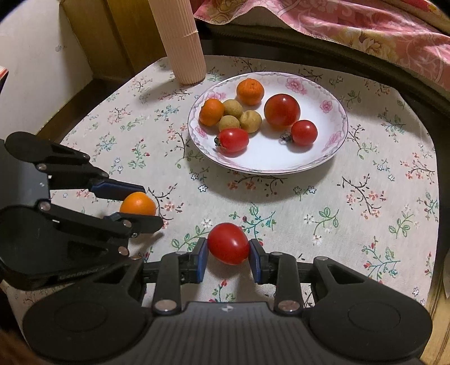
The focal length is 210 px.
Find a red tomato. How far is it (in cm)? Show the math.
Position in the image: (228, 245)
Edges: (213, 228), (244, 259)
Size in the image = √((244 - 213)² + (259 - 228)²) = 44 px
Actual size ≈ 3.0 cm
Distance from the camera = focal length · actual size / size in the image = 210 · 3.0 / 44 = 14.3 cm
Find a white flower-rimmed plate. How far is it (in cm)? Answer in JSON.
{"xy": [267, 155], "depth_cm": 21.8}
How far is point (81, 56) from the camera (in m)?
0.686
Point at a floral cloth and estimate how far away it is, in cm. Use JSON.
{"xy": [366, 209], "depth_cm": 17.5}
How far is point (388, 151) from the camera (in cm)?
20.2
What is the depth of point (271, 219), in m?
0.190
